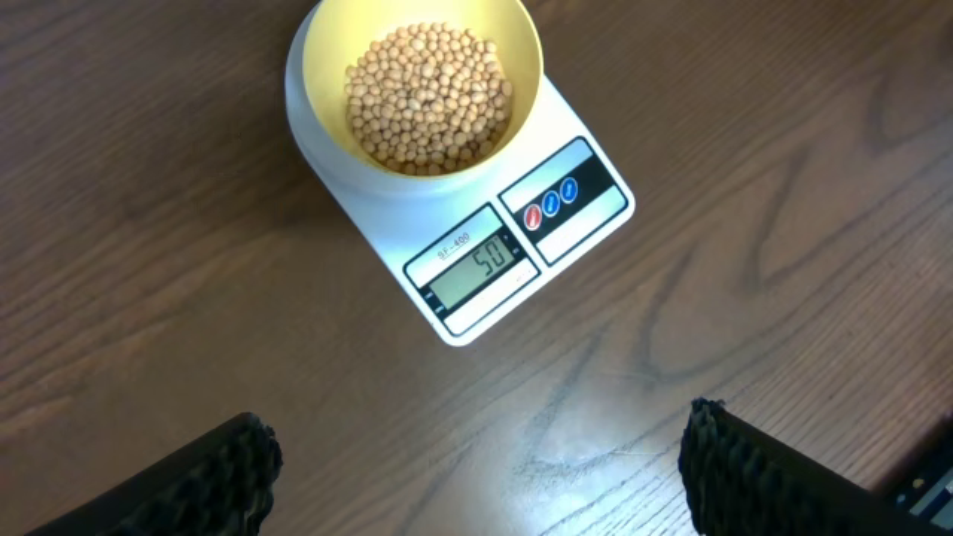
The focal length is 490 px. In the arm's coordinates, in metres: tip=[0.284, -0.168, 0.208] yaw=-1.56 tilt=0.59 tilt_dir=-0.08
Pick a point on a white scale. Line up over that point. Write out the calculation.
White scale: pixel (474, 240)
Spot straight below the gripper: (458, 365)
Error right in the image: about 0.008 m
Error up in the image: about 0.077 m
Image right, in the arm's axes = (cos(yaw), sin(yaw)) = (cos(-1.56), sin(-1.56)) = (0.011, -1.000)
Image up, in the arm's axes = (-sin(yaw), cos(yaw)) = (1.000, 0.011)
Move = error right * image right + error up * image up = 0.008 * (0.011, -1.000) + 0.077 * (1.000, 0.011) = (0.077, -0.007) m
New position = tip + move = (0.284, -0.168) + (0.077, -0.007) = (0.361, -0.175) m
Distance to move = sqrt(0.077^2 + (-0.007)^2) = 0.077 m
Lined up already (within 0.02 m)? 0.077 >= 0.02, so no
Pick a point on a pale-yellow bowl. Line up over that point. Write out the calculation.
Pale-yellow bowl: pixel (352, 23)
Spot straight below the gripper: (458, 365)
Error right in the image: about -0.062 m
Error up in the image: about 0.185 m
Image right, in the arm's axes = (cos(yaw), sin(yaw)) = (cos(-1.56), sin(-1.56)) = (0.011, -1.000)
Image up, in the arm's axes = (-sin(yaw), cos(yaw)) = (1.000, 0.011)
Move = error right * image right + error up * image up = -0.062 * (0.011, -1.000) + 0.185 * (1.000, 0.011) = (0.184, 0.064) m
New position = tip + move = (0.284, -0.168) + (0.184, 0.064) = (0.468, -0.104) m
Distance to move = sqrt(0.184^2 + 0.064^2) = 0.195 m
Lined up already (within 0.02 m)? 0.195 >= 0.02, so no
